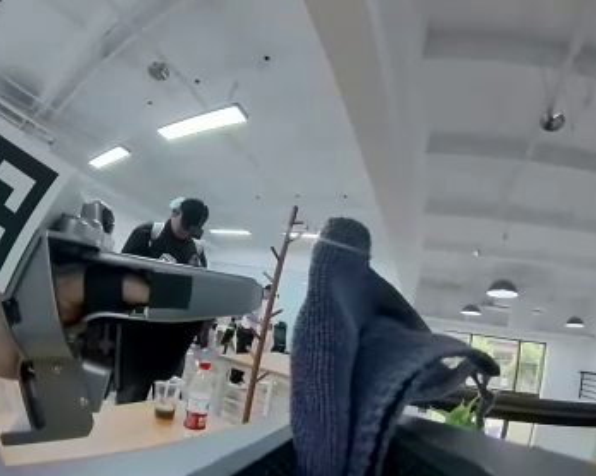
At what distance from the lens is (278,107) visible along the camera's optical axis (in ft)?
10.013

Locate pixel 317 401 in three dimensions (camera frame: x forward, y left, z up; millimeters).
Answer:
(72, -5, -51)

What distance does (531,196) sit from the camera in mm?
2789

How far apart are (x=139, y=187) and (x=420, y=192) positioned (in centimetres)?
553.9

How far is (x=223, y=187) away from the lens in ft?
16.350

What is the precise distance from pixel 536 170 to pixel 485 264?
8.861ft

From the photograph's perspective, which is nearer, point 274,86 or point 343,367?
point 343,367

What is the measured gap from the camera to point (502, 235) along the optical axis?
3.678m

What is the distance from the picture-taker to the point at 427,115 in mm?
2547

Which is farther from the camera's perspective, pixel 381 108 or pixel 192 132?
pixel 192 132

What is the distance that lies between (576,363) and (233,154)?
8.205 metres

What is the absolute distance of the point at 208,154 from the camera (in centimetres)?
417.3

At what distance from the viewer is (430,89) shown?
226.6cm

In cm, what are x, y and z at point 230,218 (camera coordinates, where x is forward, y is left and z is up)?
(608.7, 156.3, 47.1)

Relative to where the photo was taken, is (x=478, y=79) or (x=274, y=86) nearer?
(x=478, y=79)

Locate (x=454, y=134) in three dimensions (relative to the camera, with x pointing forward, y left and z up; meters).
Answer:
(2.611, -1.726, 1.253)

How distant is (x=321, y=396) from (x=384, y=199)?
1.955 m

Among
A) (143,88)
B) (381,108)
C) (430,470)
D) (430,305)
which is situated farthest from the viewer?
(430,305)

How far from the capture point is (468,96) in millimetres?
2146

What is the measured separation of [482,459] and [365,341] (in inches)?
2.18

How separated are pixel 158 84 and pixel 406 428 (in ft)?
13.025

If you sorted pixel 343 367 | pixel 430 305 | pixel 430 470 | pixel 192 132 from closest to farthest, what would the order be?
pixel 430 470
pixel 343 367
pixel 192 132
pixel 430 305

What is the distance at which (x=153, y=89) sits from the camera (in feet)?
10.112
